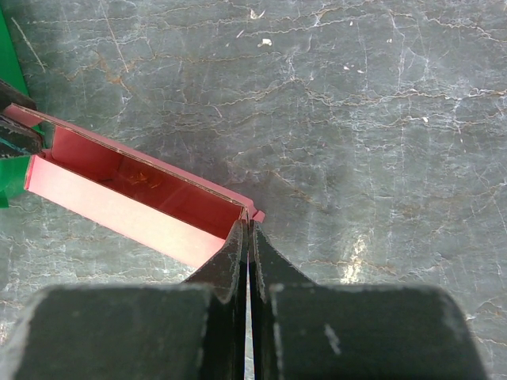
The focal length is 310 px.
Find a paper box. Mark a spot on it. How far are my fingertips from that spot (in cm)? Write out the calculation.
Where the fingertips would meet: pixel (247, 228), depth: about 14.9 cm
Paper box: pixel (93, 170), depth: about 18.8 cm
Forward = object depth - fingertip depth = 18.8 - 14.9 = 3.9 cm
Right of the fingertips: about -9.5 cm
Down from the fingertips: about -3.0 cm
Total distance = sqrt(forward^2 + right^2 + down^2) = sqrt(3.9^2 + (-9.5)^2 + (-3.0)^2) = 10.7 cm
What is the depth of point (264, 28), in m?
0.240
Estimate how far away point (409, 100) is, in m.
0.215
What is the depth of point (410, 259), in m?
0.211
